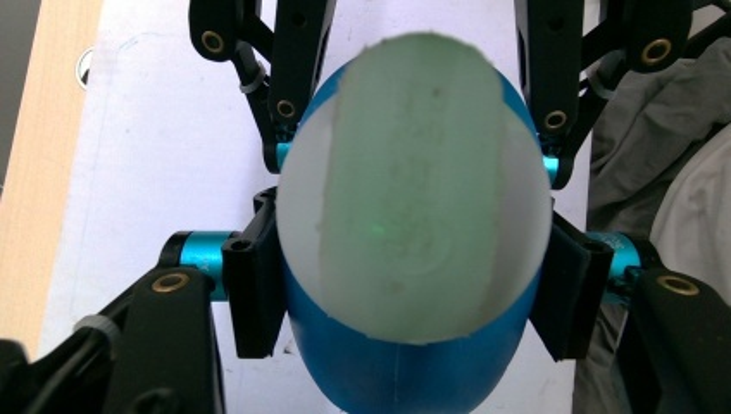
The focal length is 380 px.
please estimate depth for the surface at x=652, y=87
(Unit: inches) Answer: ~14.2 in.
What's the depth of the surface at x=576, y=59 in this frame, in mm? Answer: ~84 mm.
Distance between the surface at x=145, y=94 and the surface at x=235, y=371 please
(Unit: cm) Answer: ~29.0 cm.
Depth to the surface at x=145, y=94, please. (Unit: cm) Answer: ~37.9 cm.
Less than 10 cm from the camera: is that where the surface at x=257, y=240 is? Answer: Yes.
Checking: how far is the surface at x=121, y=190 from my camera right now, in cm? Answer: ~37.2 cm.
